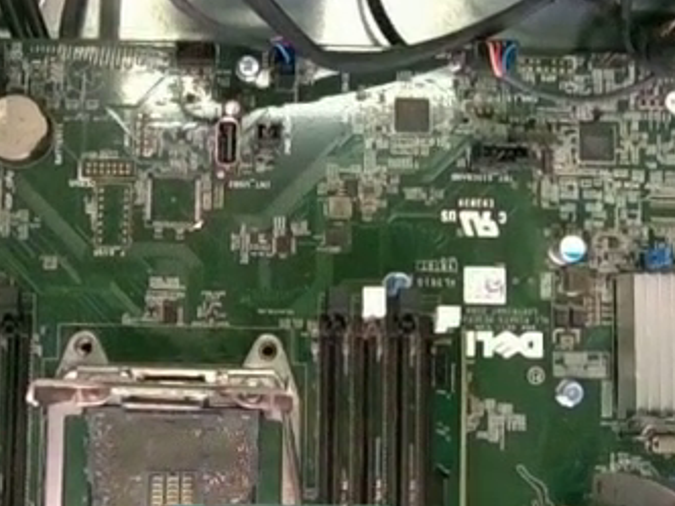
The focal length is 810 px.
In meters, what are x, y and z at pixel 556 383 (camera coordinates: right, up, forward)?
(0.066, -0.040, 0.256)

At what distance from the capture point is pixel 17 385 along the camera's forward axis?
0.230 metres

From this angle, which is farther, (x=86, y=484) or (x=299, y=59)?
(x=299, y=59)

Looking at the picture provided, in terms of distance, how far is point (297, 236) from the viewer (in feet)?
0.820

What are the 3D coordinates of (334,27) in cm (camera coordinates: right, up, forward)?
(-0.2, 7.5, 27.3)

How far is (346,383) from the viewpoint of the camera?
0.243 meters

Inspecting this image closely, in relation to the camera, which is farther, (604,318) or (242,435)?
(604,318)

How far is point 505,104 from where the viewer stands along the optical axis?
264mm

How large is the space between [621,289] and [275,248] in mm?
106

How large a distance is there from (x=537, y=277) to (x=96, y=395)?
139 millimetres

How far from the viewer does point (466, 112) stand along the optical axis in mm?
262

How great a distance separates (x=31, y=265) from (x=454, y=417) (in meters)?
0.136

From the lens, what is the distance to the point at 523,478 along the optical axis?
25.1 centimetres

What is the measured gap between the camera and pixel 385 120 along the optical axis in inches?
10.17

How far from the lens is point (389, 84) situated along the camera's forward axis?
0.853ft

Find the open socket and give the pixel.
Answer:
(167,498)

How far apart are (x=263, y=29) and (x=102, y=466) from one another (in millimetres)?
149
